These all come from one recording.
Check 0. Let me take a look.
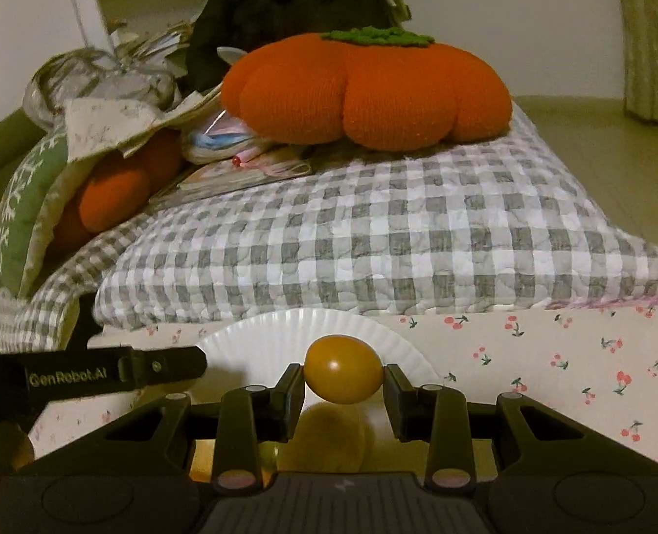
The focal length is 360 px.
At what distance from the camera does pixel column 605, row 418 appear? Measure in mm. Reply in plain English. The range from the camera to pixel column 605, row 418 is 155 mm.
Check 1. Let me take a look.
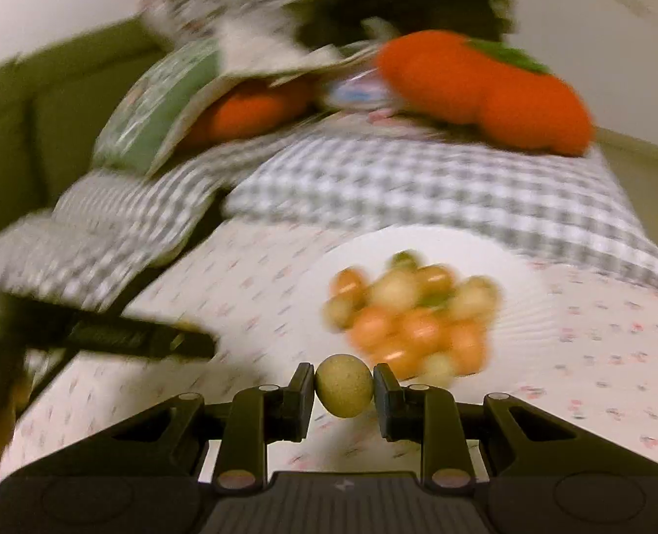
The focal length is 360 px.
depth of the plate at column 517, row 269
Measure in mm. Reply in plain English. The camera is separated from the plate at column 517, row 269 by 292 mm.
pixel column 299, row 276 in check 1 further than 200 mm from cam yes
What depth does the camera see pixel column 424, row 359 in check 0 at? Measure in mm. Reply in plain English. Pixel column 424, row 359 in check 0 lies at roughly 184 mm from the camera.
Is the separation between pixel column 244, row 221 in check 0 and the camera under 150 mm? no
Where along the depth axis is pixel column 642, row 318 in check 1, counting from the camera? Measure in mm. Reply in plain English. The camera is separated from pixel column 642, row 318 in check 1 by 263 mm.
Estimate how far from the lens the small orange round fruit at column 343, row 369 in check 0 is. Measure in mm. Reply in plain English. The estimated depth of the small orange round fruit at column 343, row 369 in check 0 from the camera is 130 mm.
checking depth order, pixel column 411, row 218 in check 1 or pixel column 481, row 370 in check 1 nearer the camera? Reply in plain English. Between pixel column 411, row 218 in check 1 and pixel column 481, row 370 in check 1, the lens is nearest to pixel column 481, row 370 in check 1.
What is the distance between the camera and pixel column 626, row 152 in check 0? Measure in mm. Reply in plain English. The camera sees pixel column 626, row 152 in check 0 at a depth of 1142 mm.
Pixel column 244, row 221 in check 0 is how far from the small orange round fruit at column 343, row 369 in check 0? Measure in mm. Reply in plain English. Between the small orange round fruit at column 343, row 369 in check 0 and pixel column 244, row 221 in check 0, the distance is 247 mm.
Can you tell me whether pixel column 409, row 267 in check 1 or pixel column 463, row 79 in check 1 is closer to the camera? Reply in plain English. Out of pixel column 409, row 267 in check 1 and pixel column 463, row 79 in check 1, closest to the camera is pixel column 409, row 267 in check 1.
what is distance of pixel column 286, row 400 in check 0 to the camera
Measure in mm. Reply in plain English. From the lens, pixel column 286, row 400 in check 0 is about 103 mm away.
